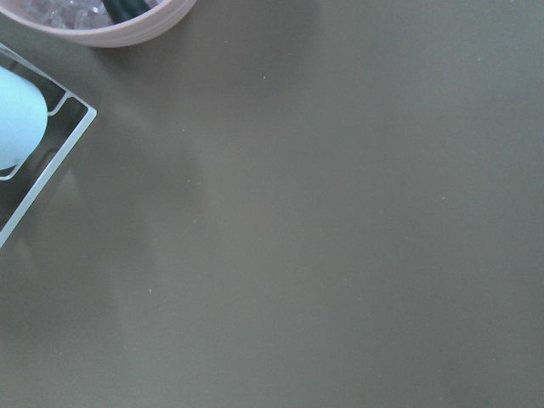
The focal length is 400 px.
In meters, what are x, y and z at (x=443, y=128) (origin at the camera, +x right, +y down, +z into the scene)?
(0.160, -0.073, 0.369)

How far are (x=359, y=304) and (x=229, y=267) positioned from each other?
0.412 ft

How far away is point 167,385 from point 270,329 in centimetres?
10.8

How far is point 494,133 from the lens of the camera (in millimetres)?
370

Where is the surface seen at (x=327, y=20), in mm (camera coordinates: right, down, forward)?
(52, -174, 370)

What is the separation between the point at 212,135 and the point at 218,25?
0.103 metres

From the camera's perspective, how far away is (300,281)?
36.7cm

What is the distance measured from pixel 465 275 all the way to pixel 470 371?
89mm

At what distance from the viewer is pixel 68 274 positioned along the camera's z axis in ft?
1.200

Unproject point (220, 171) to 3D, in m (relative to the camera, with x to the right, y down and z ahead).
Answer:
(-0.048, -0.033, 0.367)

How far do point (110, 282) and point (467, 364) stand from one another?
13.42 inches

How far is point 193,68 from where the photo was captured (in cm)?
36.8

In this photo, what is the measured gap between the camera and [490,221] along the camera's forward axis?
36.9 cm

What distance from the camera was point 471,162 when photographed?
369 millimetres

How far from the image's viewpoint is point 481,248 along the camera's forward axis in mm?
368

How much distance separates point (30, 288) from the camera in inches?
14.39

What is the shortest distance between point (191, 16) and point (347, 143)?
0.187m

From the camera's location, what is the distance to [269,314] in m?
0.367
